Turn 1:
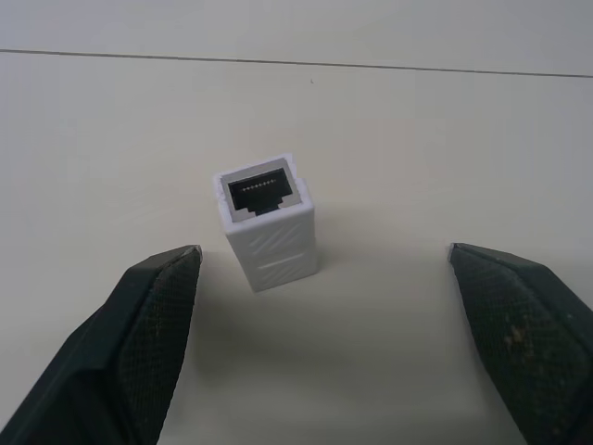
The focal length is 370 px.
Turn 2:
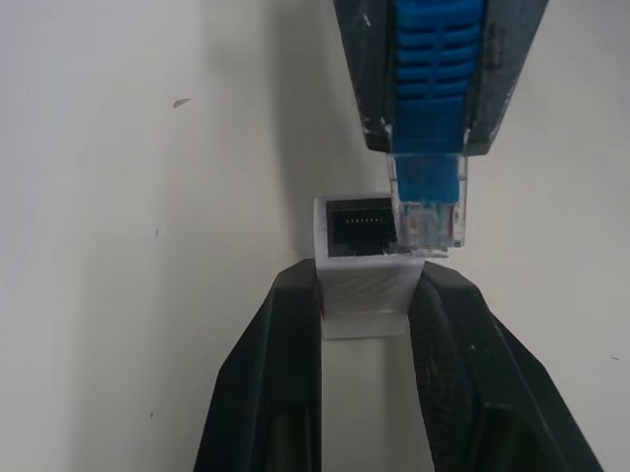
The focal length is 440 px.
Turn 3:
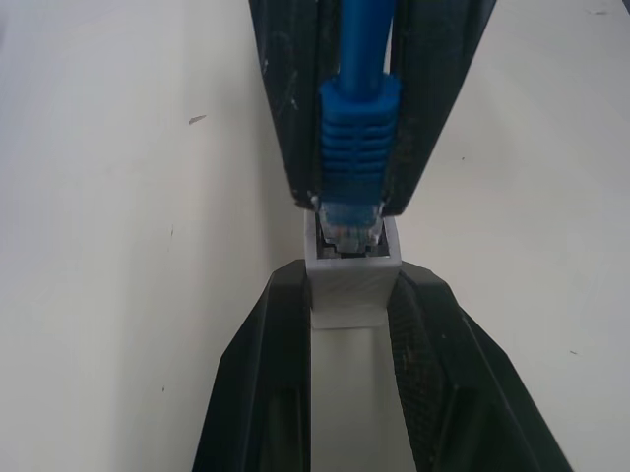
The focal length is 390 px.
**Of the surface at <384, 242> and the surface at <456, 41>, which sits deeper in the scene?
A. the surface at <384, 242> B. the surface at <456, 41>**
A

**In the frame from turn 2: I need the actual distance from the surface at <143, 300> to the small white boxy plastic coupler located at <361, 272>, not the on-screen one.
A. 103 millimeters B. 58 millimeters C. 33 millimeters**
B

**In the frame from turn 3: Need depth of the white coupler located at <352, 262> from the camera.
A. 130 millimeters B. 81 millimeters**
B

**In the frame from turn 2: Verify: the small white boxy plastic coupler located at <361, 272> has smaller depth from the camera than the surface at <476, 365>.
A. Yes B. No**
B

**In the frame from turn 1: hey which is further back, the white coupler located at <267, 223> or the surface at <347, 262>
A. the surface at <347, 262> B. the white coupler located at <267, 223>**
A

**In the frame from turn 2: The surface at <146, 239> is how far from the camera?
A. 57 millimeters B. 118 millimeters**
B

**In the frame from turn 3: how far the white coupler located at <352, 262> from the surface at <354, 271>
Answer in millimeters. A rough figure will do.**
3 millimeters.

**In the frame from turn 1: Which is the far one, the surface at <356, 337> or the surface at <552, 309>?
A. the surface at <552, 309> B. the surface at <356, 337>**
B

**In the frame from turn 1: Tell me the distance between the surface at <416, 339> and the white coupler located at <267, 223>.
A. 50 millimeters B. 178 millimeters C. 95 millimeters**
A

